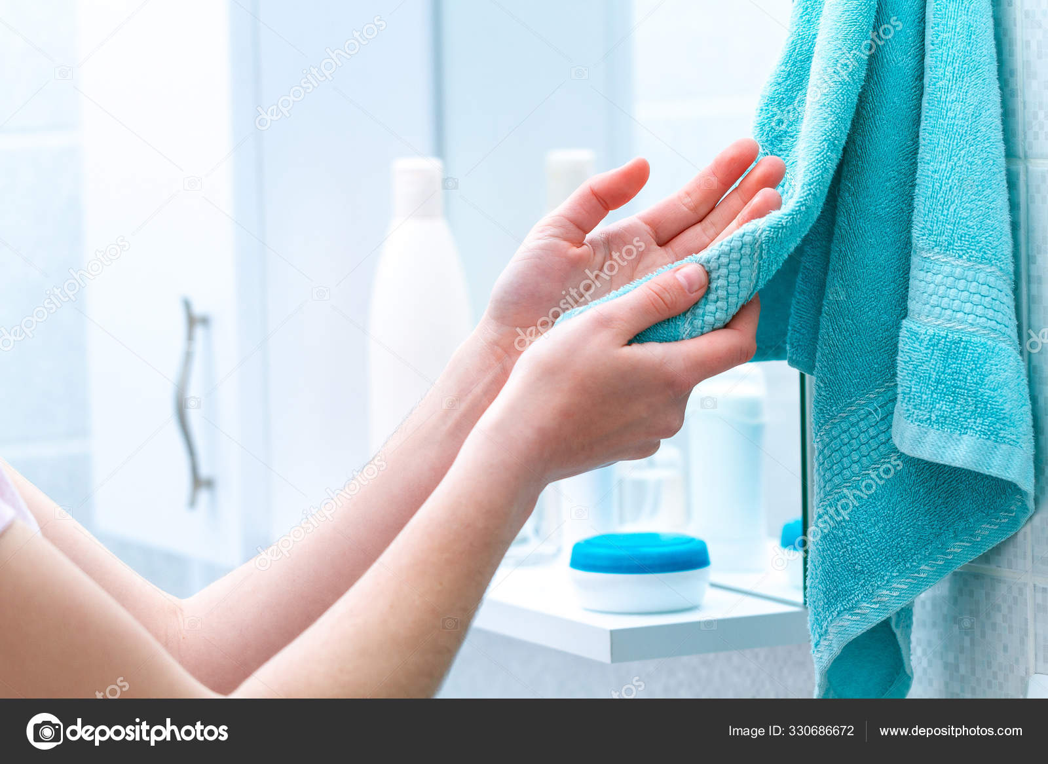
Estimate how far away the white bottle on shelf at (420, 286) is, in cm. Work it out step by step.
Opposite edges: (398, 158), (398, 425)
Actual size ~ 15.9 cm
Size in the image = 425 - 158 = 267 px
Focal length ~ 2980 px
Depth = focal length * actual size / size in the image = 2980 * 15.9 / 267 = 177.5 cm
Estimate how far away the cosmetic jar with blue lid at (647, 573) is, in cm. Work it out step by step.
Opposite edges: (568, 573), (710, 573)
Actual size ~ 7.6 cm
Size in the image = 710 - 568 = 142 px
Depth = focal length * actual size / size in the image = 2980 * 7.6 / 142 = 159.5 cm
